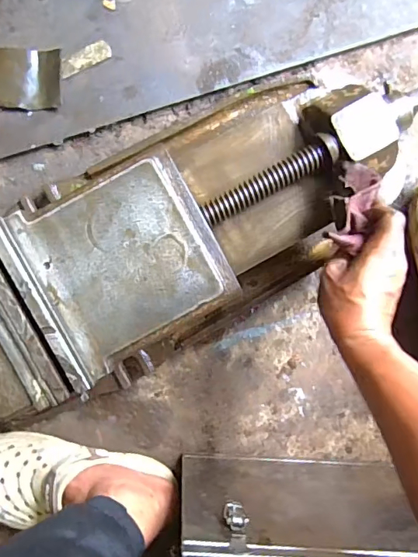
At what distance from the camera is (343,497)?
536 mm

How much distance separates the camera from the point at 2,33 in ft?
1.977

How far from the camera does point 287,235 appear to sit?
21.53 inches

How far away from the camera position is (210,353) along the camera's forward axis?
0.623 m

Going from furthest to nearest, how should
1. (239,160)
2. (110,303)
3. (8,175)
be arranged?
(8,175) > (239,160) > (110,303)

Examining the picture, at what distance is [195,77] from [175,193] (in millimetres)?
209

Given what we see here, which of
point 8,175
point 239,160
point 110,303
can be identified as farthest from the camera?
point 8,175

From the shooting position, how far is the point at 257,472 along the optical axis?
589 millimetres

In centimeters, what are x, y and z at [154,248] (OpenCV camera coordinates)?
(-5.7, -3.1, 48.6)

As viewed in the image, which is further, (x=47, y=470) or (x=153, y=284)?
(x=47, y=470)

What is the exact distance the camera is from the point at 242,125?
553 mm

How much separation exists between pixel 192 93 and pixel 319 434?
482 mm

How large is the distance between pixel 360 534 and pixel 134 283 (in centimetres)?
32.9

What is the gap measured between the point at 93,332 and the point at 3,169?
0.278m

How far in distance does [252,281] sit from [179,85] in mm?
270

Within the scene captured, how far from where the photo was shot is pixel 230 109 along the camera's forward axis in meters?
0.600

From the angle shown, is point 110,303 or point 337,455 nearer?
point 110,303

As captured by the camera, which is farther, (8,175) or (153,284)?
(8,175)

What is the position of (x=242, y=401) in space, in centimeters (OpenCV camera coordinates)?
(4.4, 16.5, 63.3)

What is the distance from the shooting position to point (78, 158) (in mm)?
611

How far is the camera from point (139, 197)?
19.04 inches

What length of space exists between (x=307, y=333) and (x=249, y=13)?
427 millimetres

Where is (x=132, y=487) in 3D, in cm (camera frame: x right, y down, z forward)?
(-8.5, 23.2, 51.5)
